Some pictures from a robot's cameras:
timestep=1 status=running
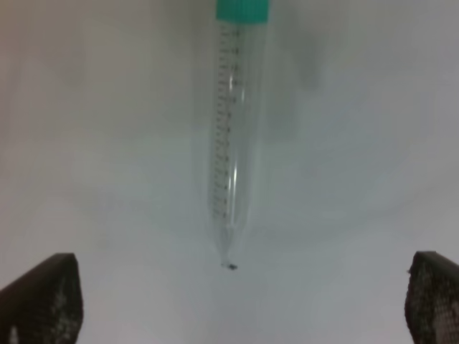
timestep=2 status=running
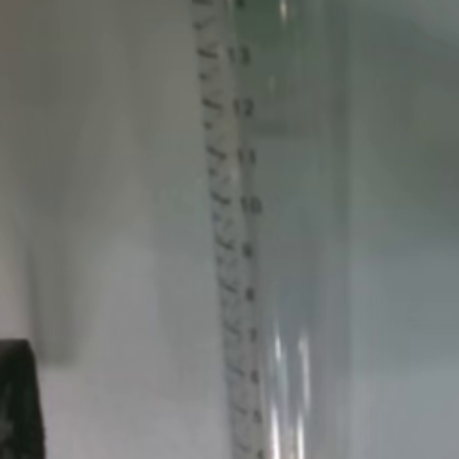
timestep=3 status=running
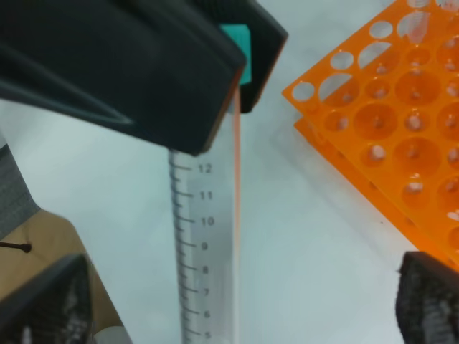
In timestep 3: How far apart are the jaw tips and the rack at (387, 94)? around 224 mm
